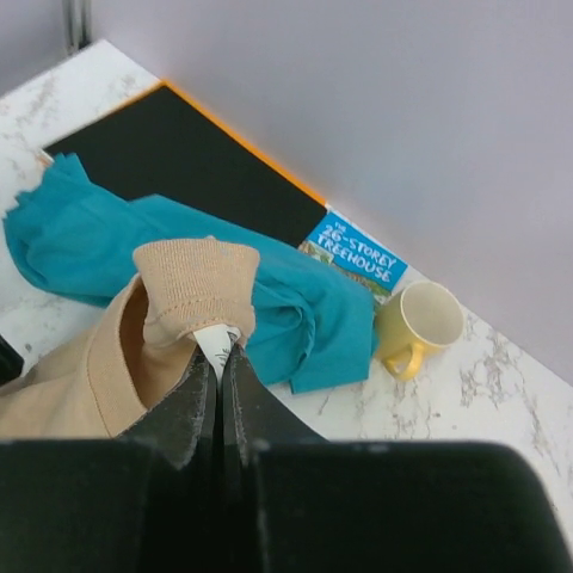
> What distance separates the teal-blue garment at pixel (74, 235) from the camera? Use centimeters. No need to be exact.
51 centimeters
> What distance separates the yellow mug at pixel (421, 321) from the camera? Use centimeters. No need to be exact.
55 centimeters
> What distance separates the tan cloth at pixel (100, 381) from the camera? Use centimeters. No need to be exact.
17 centimeters
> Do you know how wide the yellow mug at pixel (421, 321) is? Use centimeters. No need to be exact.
7 centimeters
